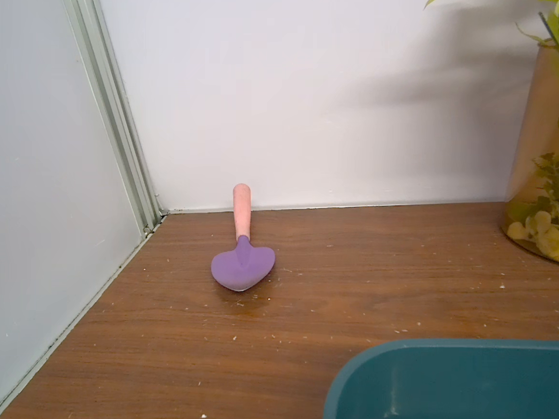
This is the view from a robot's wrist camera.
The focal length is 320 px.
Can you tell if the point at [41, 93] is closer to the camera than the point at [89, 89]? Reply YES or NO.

YES

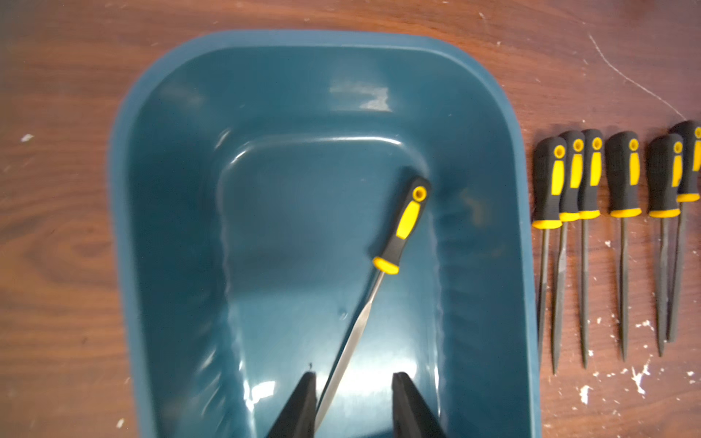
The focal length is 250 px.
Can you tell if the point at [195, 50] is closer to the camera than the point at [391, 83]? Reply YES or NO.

YES

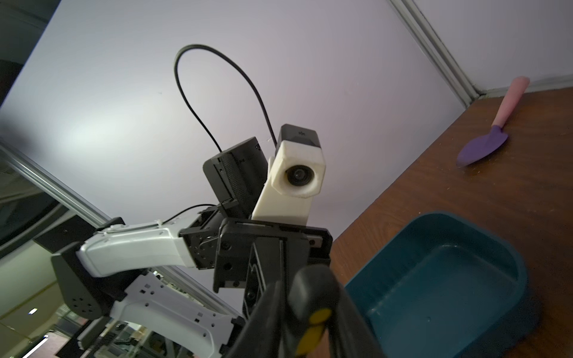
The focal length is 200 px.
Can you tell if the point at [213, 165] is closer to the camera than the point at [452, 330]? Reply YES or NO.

YES

